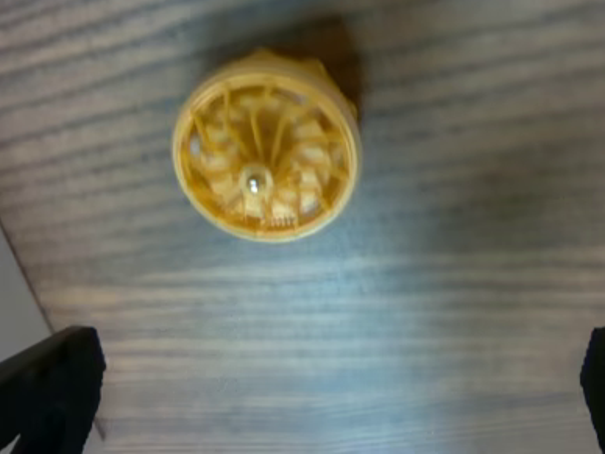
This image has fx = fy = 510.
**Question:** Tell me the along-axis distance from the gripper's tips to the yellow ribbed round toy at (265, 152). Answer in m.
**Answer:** Still 0.046 m.

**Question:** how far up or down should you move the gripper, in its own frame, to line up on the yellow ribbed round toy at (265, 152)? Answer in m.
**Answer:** Go 0.022 m up.

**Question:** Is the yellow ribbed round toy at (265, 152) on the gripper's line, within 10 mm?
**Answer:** no

